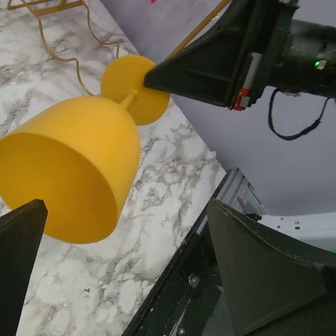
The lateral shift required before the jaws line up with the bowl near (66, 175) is 0.032 meters left.
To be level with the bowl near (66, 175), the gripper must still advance 0.013 meters.
